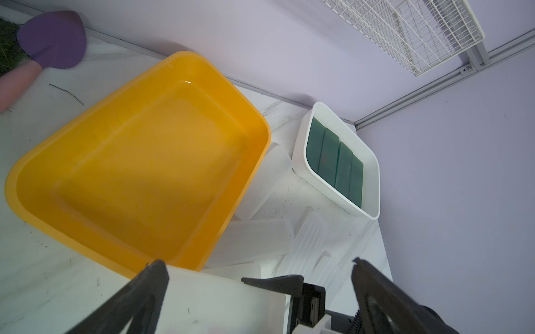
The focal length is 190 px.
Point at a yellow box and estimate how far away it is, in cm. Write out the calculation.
Pixel: (132, 184)
Endpoints: (85, 255), (200, 55)
Apparent span = sqrt((200 - 85)^2 + (255 - 55)^2) = 231 px
True span: about 36.1 cm
Depth = focal length * true span / apparent span = 190 * 36.1 / 231 = 29.7 cm
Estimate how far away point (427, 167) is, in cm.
66.6
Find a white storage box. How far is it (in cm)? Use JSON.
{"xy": [320, 112], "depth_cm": 60.1}
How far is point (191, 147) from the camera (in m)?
0.393
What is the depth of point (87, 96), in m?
0.318
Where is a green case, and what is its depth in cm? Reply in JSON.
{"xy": [316, 132], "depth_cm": 60.2}
